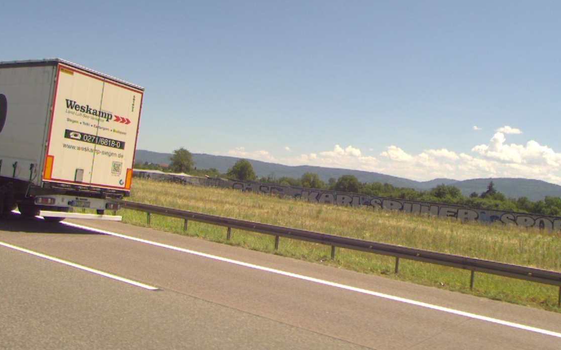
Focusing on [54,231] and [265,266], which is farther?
[54,231]

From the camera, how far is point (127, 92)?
1238 centimetres

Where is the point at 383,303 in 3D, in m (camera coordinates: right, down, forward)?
(1.82, 2.18, 8.55)

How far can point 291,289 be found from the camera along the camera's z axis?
28.6ft

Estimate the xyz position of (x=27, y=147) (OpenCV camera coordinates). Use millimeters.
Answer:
(-6076, -624, 12297)

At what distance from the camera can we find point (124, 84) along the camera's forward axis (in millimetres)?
12319

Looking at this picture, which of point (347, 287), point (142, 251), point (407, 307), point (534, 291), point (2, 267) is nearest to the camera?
point (2, 267)

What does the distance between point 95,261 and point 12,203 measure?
493cm

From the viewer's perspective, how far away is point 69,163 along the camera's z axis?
1123 centimetres

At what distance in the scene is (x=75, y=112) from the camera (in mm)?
11334

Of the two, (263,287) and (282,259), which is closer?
(263,287)

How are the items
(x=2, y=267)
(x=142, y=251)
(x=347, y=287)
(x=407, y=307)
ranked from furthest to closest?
(x=142, y=251), (x=347, y=287), (x=407, y=307), (x=2, y=267)

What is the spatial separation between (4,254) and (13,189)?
15.1 ft

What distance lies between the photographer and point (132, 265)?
9065mm

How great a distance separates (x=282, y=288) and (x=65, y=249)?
4.53 meters

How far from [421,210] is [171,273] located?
52738 mm

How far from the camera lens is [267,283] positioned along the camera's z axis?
29.9 ft

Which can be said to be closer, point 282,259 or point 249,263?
point 249,263

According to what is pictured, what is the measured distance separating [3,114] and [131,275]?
743 cm

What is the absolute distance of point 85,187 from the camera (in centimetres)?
1188

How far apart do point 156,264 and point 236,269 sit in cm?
170

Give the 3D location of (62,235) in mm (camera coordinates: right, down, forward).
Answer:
(-5280, 1431, 12266)

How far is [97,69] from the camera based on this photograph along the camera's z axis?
11.7 m
